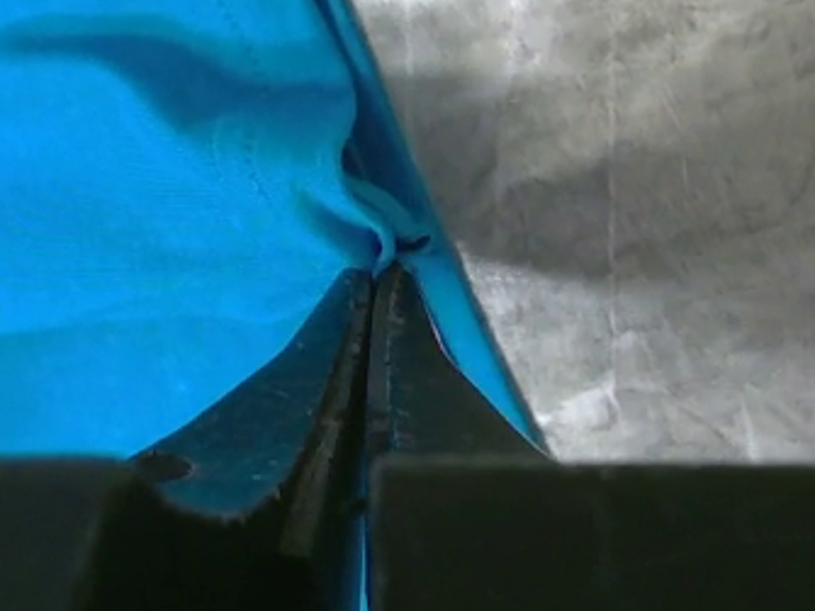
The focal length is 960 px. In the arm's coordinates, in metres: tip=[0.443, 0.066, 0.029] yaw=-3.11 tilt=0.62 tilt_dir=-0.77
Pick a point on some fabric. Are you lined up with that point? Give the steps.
Fabric: at (15, 166)
Where the gripper would land if lowered vertically: (414, 253)
Gap right in the image ≈ -0.085 m
Gap up in the image ≈ 0.001 m
Image right, in the arm's axes = (cos(yaw), sin(yaw)) = (cos(-3.11), sin(-3.11)) = (-1.000, -0.032)
Image up, in the arm's axes = (-sin(yaw), cos(yaw)) = (0.032, -1.000)
Move = gap right × image right + gap up × image up = -0.085 × (-1.000, -0.032) + 0.001 × (0.032, -1.000) = (0.085, 0.002) m
New position = tip + move = (0.443, 0.066) + (0.085, 0.002) = (0.528, 0.068) m
Distance to move = √(0.085² + 0.002²) = 0.085 m
Lined up (within 0.02 m)? 0.085 ≥ 0.02, so no
